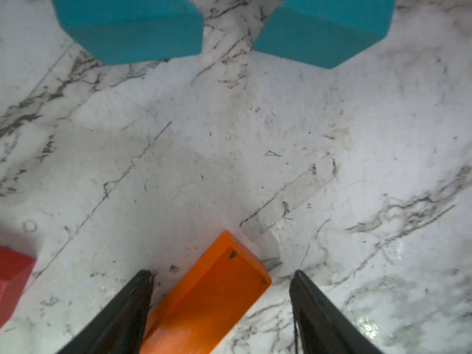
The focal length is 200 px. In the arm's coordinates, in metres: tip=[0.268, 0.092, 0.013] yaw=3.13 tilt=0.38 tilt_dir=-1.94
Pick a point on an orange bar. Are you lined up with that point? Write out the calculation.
Orange bar: at (214, 294)
Spot straight below the gripper: (224, 285)
Error right in the picture ≈ -0.006 m
Error up in the picture ≈ 0.004 m
Picture right, in the arm's axes = (cos(yaw), sin(yaw)) = (cos(3.13), sin(3.13)) = (-1.000, 0.012)
Picture up, in the arm's axes = (-sin(yaw), cos(yaw)) = (-0.012, -1.000)
Move = error right × picture right + error up × picture up = -0.006 × (-1.000, 0.012) + 0.004 × (-0.012, -1.000) = (0.006, -0.004) m
Goal = tip + move = (0.268, 0.092) + (0.006, -0.004) = (0.274, 0.088) m
Distance to move = √(0.006² + (-0.004)²) = 0.007 m
Lined up (within 0.02 m)? 0.007 < 0.02, so yes
